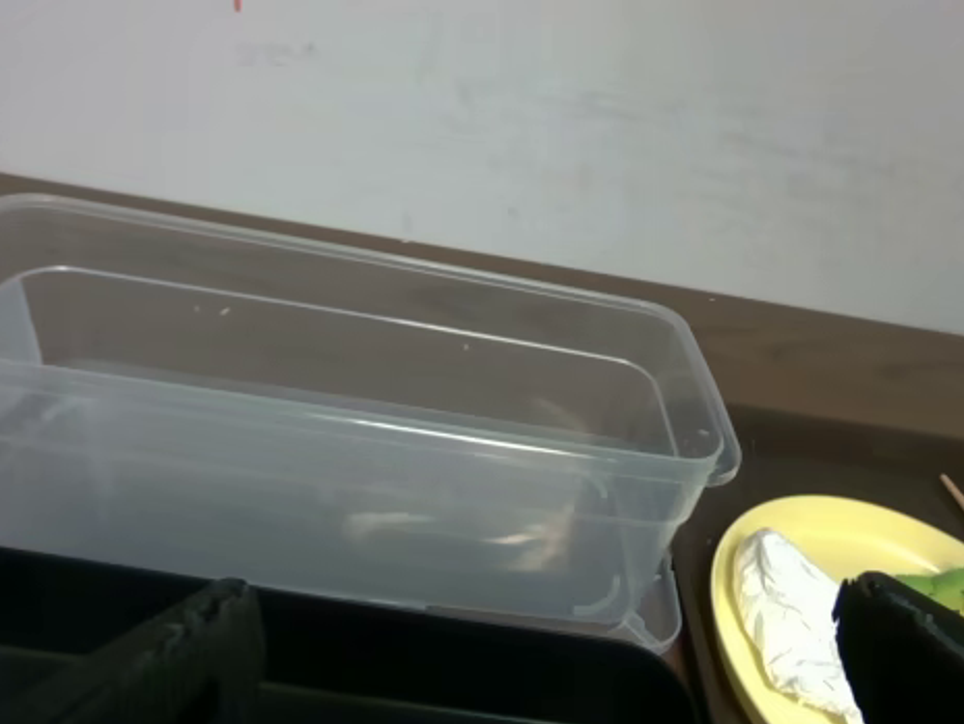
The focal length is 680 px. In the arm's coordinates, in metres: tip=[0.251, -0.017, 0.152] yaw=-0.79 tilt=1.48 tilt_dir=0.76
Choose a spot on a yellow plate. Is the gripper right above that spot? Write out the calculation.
Yellow plate: pixel (857, 538)
Where the gripper would land: below the picture
Gap right in the picture ≈ 0.208 m
Gap up in the picture ≈ 0.202 m
Picture right, in the arm's axes = (cos(yaw), sin(yaw)) = (cos(-0.79), sin(-0.79)) = (0.704, -0.710)
Picture up, in the arm's axes = (-sin(yaw), cos(yaw)) = (0.710, 0.704)
Move = gap right · picture right + gap up · picture up = 0.208 · (0.704, -0.710) + 0.202 · (0.710, 0.704) = (0.290, -0.005) m
Target = tip + move = (0.251, -0.017) + (0.290, -0.005) = (0.541, -0.022) m
Distance to move = √(0.290² + (-0.005)²) = 0.290 m
Lined up (within 0.02 m)? 0.290 ≥ 0.02, so no
